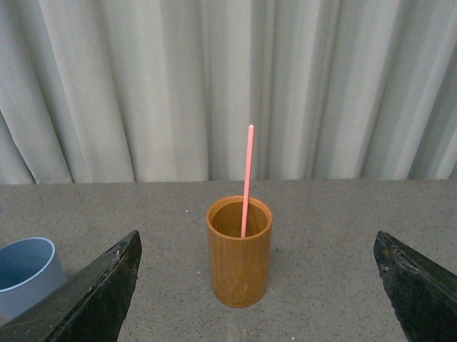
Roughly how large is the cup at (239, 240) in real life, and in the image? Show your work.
Physical span ≈ 14.6 cm
Edge pixels: (239, 196), (239, 307)
Span in the image = 307 − 196 = 111 px
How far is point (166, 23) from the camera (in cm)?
47.1
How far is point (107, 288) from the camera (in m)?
0.077
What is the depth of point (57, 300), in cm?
6.7
